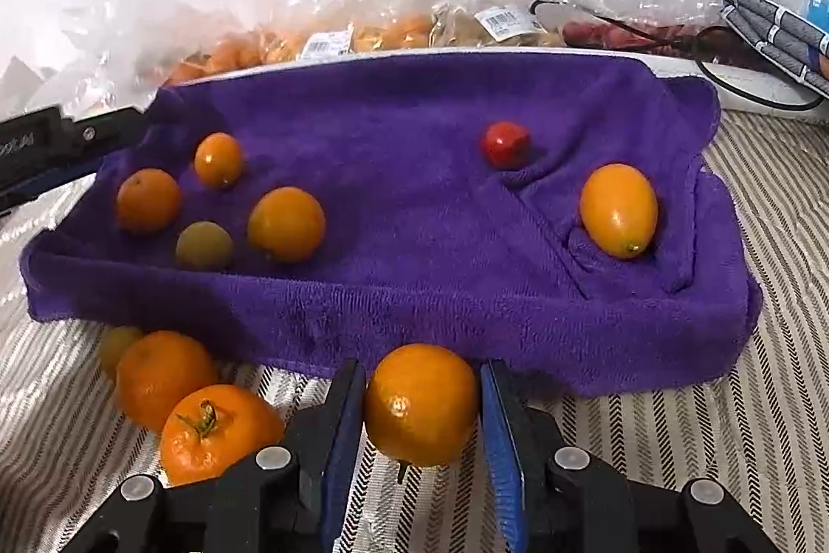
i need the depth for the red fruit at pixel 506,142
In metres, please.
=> Depth: 0.214 m.
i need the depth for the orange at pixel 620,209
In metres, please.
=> Depth: 0.157 m.
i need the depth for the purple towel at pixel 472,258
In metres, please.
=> Depth: 0.186 m.
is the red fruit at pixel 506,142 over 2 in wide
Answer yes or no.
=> No.
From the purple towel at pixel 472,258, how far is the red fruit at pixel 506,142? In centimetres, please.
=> That's roughly 6.6 cm.
